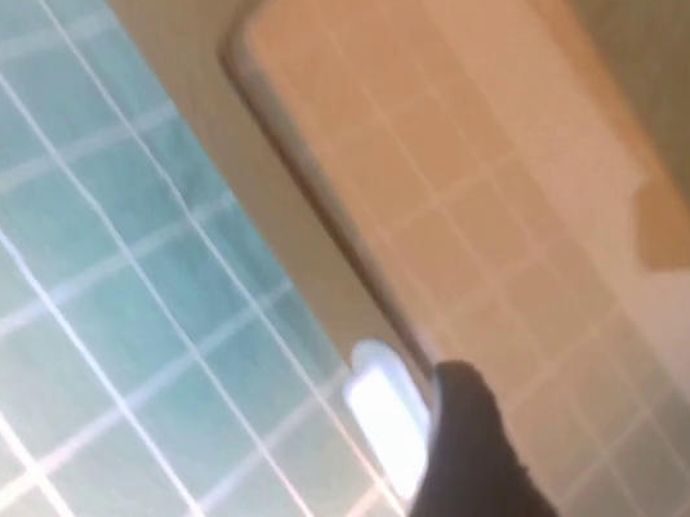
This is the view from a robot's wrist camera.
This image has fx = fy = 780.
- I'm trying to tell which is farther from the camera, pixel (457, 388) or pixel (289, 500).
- Pixel (289, 500).
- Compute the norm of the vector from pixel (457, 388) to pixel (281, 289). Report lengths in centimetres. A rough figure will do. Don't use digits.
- Twenty-eight centimetres.
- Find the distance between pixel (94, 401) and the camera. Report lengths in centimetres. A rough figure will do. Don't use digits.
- Thirty centimetres.
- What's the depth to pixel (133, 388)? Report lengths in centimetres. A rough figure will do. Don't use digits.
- Thirty-one centimetres.
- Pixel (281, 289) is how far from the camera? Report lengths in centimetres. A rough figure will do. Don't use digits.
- Thirty-eight centimetres.
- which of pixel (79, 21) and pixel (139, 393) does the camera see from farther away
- Pixel (79, 21).
